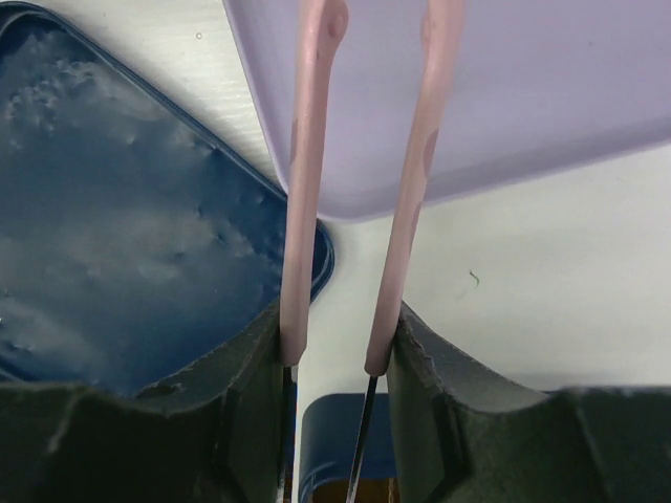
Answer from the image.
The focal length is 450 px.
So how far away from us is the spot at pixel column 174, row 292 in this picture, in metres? Its depth is about 0.239 metres.
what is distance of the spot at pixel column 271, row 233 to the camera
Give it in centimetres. Approximately 22.9 centimetres.
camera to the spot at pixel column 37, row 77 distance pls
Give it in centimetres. Looks like 20.0 centimetres.
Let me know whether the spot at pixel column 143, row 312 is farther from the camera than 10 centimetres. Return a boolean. True
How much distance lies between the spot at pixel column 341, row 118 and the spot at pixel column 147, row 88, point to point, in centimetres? It comes to 8.8 centimetres.
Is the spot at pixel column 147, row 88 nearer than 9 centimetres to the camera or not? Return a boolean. False
